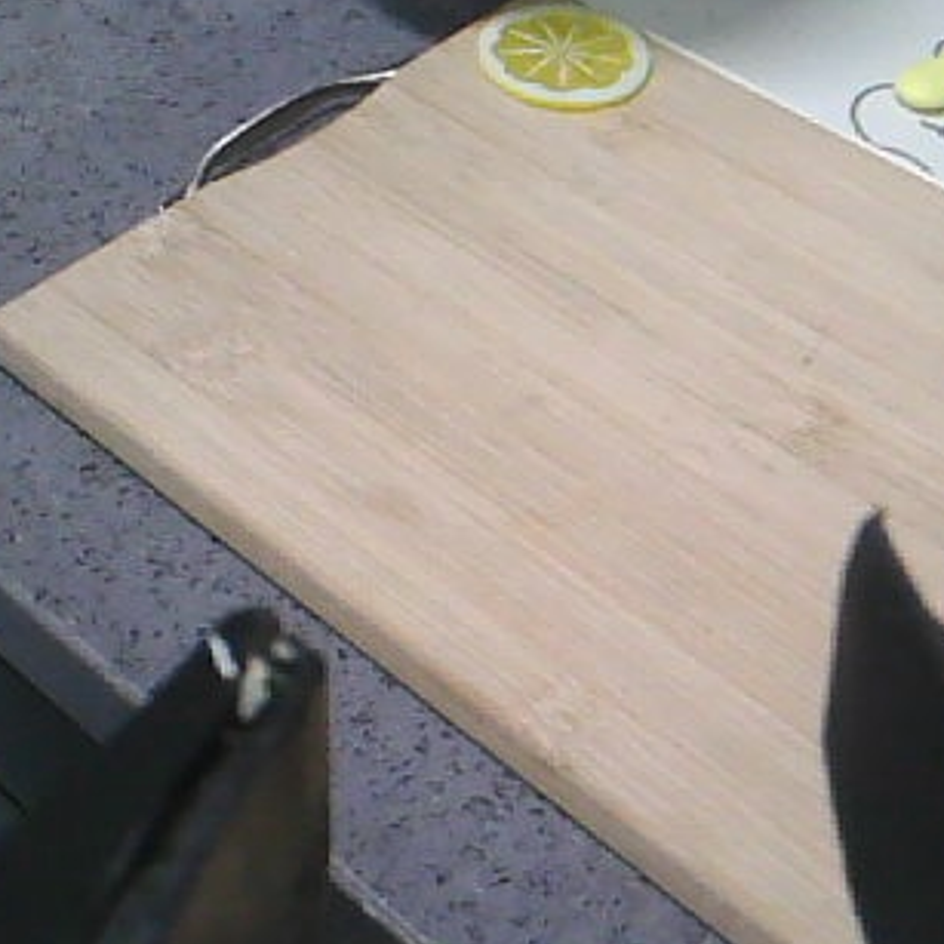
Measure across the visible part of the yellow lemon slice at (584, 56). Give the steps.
Real size ≈ 5.7 cm
Opposite edges: (481, 56), (650, 56)
Apparent size = 650 - 481 = 169 px
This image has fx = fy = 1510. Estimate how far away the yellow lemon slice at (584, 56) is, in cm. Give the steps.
Distance = focal length · real size / apparent size = 1510 · 5.7 / 169 = 50.9 cm
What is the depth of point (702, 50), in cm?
54.4
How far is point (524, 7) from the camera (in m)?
0.52
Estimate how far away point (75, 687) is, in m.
0.36
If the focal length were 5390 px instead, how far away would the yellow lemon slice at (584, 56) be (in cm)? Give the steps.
Distance = focal length · real size / apparent size = 5390 · 5.7 / 169 = 181.8 cm
